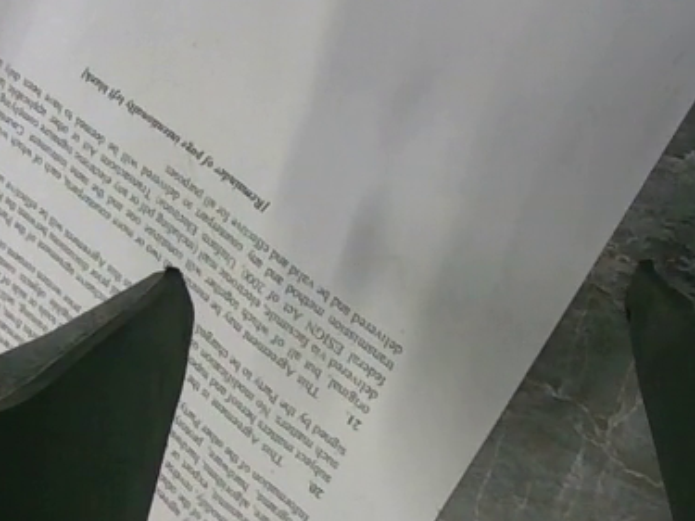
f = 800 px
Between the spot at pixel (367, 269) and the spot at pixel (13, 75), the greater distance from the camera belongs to the spot at pixel (13, 75).
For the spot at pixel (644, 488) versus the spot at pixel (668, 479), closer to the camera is the spot at pixel (668, 479).
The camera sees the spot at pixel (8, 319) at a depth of 24.6 cm.
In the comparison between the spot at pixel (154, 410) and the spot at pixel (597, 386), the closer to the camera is the spot at pixel (154, 410).
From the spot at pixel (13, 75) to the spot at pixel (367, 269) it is 12.4 cm.
